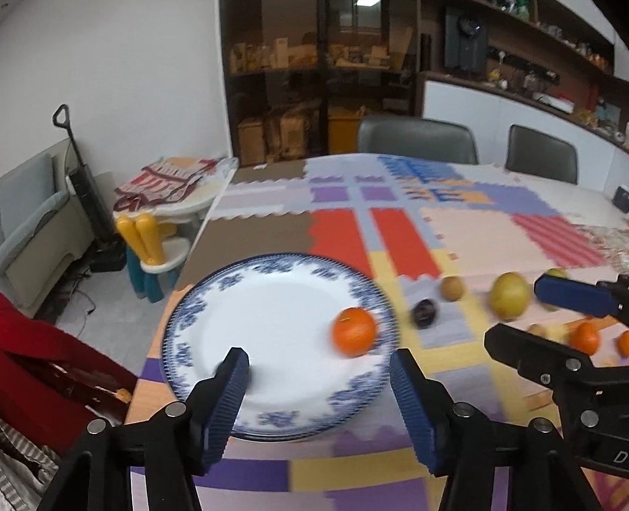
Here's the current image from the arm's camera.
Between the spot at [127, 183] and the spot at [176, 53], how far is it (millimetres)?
Going straight from the spot at [176, 53] to the spot at [127, 183] covers 752 mm.
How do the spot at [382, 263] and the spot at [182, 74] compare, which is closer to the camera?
Comparing the spot at [382, 263] and the spot at [182, 74], the smaller distance from the camera belongs to the spot at [382, 263].
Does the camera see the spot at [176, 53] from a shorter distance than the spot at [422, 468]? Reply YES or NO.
NO.
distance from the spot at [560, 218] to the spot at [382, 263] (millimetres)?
The spot at [382, 263] lies at a distance from the spot at [560, 218] of about 489 mm.
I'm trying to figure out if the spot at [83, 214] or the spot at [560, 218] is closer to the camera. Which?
Of the spot at [83, 214] and the spot at [560, 218], the one in front from the camera's view is the spot at [560, 218].
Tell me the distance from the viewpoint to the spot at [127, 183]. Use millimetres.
The distance between the lens and the spot at [127, 183] is 1219 mm.
